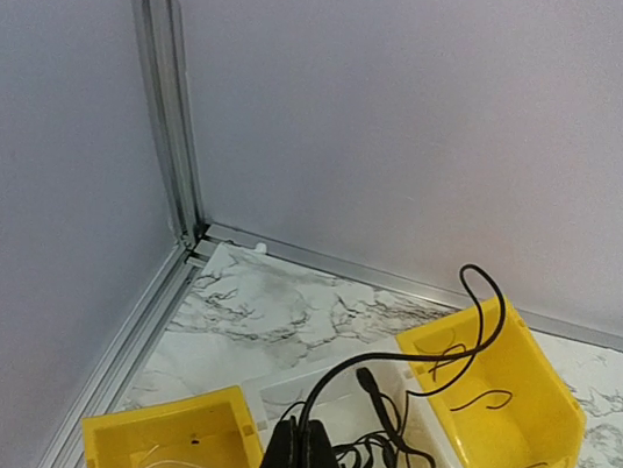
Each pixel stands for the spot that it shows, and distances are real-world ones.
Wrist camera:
The distance separating point 615,140 and point 542,240 is roughly 12.7cm.
The distance separating point 337,332 and point 245,425 is roughly 16.1cm.
The distance separating point 104,146 and point 548,175 is roughly 39.5cm.
From where the picture was taken, point 337,332 is about 38.0cm away.
